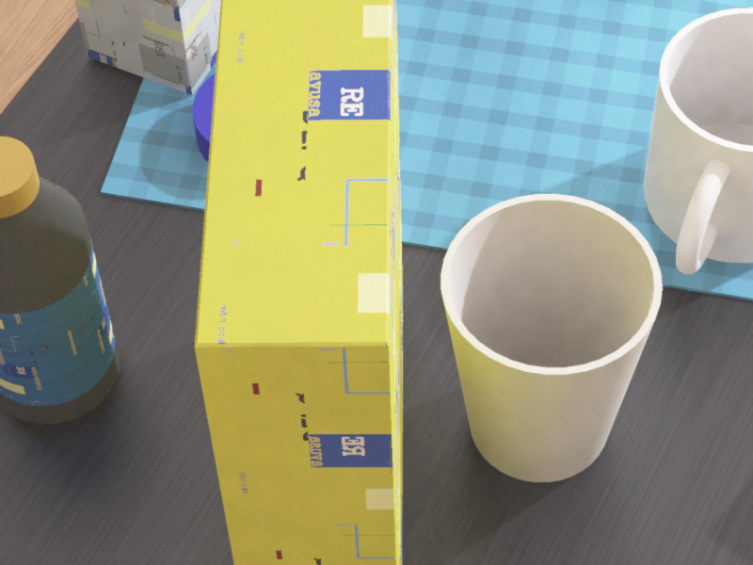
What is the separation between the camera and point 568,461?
81.0cm

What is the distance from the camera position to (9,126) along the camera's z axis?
0.94m

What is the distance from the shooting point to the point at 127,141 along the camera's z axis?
3.070 ft

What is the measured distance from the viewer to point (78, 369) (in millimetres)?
823

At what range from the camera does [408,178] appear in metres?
0.92

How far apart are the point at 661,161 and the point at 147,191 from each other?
0.24 m

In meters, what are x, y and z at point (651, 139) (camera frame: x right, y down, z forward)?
(0.124, -0.064, 0.878)

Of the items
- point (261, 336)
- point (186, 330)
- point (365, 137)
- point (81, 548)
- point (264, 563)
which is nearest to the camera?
point (261, 336)

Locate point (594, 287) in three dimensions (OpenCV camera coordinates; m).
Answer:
(0.090, 0.002, 0.807)

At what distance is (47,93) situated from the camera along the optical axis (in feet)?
3.14

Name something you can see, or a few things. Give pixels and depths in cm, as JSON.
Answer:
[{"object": "cup", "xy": [547, 314], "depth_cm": 83.0}]

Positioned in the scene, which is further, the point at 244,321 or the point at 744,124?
the point at 744,124

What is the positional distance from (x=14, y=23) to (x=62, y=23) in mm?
54

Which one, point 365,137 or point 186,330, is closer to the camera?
point 365,137

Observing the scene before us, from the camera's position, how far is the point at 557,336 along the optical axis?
0.84m

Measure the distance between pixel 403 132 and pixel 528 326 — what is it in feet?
0.47

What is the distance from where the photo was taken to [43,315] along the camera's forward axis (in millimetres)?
783

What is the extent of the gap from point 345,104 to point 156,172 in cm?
34.9
